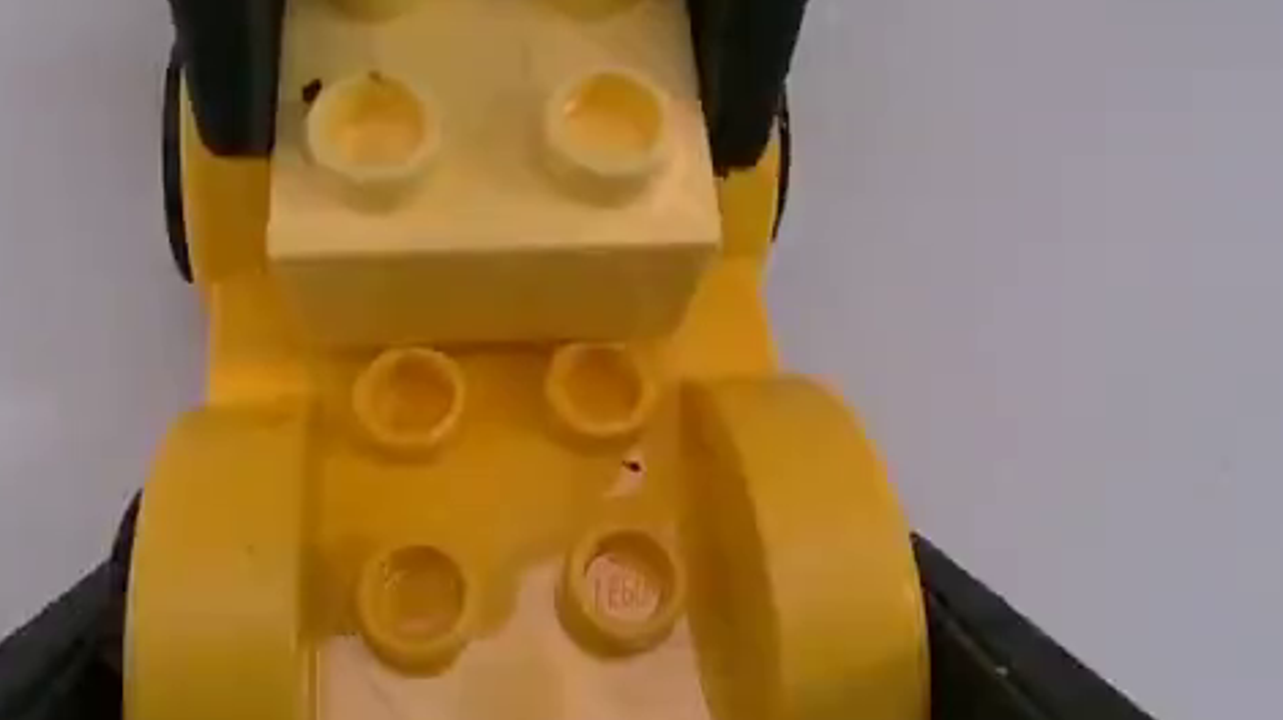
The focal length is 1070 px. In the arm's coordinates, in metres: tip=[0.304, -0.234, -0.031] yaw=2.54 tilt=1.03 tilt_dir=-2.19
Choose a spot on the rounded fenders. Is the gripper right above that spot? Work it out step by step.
Rounded fenders: pixel (809, 612)
Where the gripper would land: (522, 595)
Error right in the image ≈ 0.018 m
Error up in the image ≈ -0.007 m
Image right, in the arm's axes = (cos(yaw), sin(yaw)) = (cos(2.54), sin(2.54)) = (-0.824, 0.566)
Image up, in the arm's axes = (-sin(yaw), cos(yaw)) = (-0.566, -0.824)
Move = error right × image right + error up × image up = 0.018 × (-0.824, 0.566) + (-0.007) × (-0.566, -0.824) = (-0.011, 0.016) m
New position = tip + move = (0.304, -0.234) + (-0.011, 0.016) = (0.293, -0.218) m
Length of the move = √((-0.011)² + 0.016²) = 0.019 m
Lined up (within 0.02 m)? 0.019 < 0.02, so yes
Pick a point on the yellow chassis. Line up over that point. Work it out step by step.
Yellow chassis: pixel (506, 486)
Where the gripper would land: (522, 595)
Error right in the image ≈ -0.001 m
Error up in the image ≈ 0.004 m
Image right, in the arm's axes = (cos(yaw), sin(yaw)) = (cos(2.54), sin(2.54)) = (-0.824, 0.566)
Image up, in the arm's axes = (-sin(yaw), cos(yaw)) = (-0.566, -0.824)
Move = error right × image right + error up × image up = -0.001 × (-0.824, 0.566) + 0.004 × (-0.566, -0.824) = (-0.001, -0.004) m
New position = tip + move = (0.304, -0.234) + (-0.001, -0.004) = (0.303, -0.238) m
Length of the move = √((-0.001)² + (-0.004)²) = 0.004 m
Lined up already (within 0.02 m)? 0.004 < 0.02, so yes
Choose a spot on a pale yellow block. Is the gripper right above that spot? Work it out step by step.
Pale yellow block: pixel (492, 50)
Where the gripper would land: (522, 595)
Error right in the image ≈ -0.003 m
Error up in the image ≈ 0.031 m
Image right, in the arm's axes = (cos(yaw), sin(yaw)) = (cos(2.54), sin(2.54)) = (-0.824, 0.566)
Image up, in the arm's axes = (-sin(yaw), cos(yaw)) = (-0.566, -0.824)
Move = error right × image right + error up × image up = -0.003 × (-0.824, 0.566) + 0.031 × (-0.566, -0.824) = (-0.015, -0.027) m
New position = tip + move = (0.304, -0.234) + (-0.015, -0.027) = (0.289, -0.261) m
Length of the move = √((-0.015)² + (-0.027)²) = 0.031 m
Lined up (within 0.02 m)? 0.031 ≥ 0.02, so no
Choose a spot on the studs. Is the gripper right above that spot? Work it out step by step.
Studs: pixel (413, 399)
Where the gripper would land: (522, 595)
Error right in the image ≈ -0.009 m
Error up in the image ≈ 0.011 m
Image right, in the arm's axes = (cos(yaw), sin(yaw)) = (cos(2.54), sin(2.54)) = (-0.824, 0.566)
Image up, in the arm's axes = (-sin(yaw), cos(yaw)) = (-0.566, -0.824)
Move = error right × image right + error up × image up = -0.009 × (-0.824, 0.566) + 0.011 × (-0.566, -0.824) = (0.001, -0.014) m
New position = tip + move = (0.304, -0.234) + (0.001, -0.014) = (0.305, -0.248) m
Length of the move = √(0.001² + (-0.014)²) = 0.014 m
Lined up (within 0.02 m)? 0.014 < 0.02, so yes
